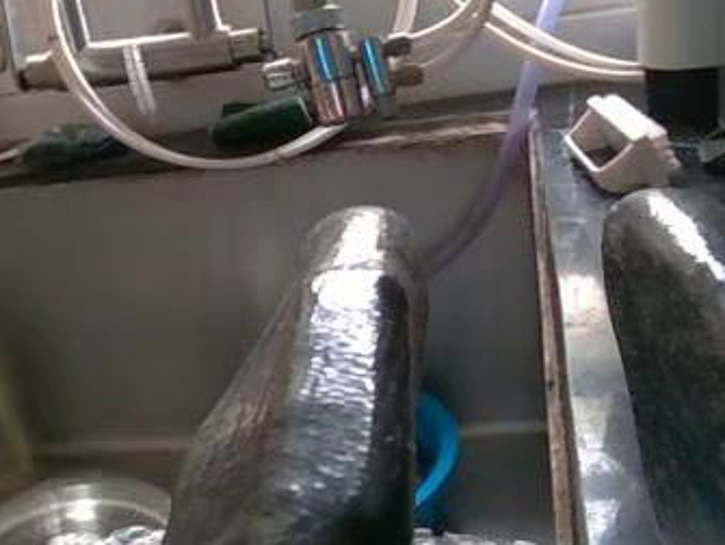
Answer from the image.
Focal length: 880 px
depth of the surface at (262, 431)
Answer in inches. 2.4 inches
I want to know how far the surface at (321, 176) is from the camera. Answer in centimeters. 56.0 centimeters
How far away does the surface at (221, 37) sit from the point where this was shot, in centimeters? 55.3 centimeters
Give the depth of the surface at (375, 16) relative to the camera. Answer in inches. 21.9 inches
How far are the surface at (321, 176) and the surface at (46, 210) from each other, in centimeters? 20.0 centimeters
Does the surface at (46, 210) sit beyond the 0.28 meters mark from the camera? yes
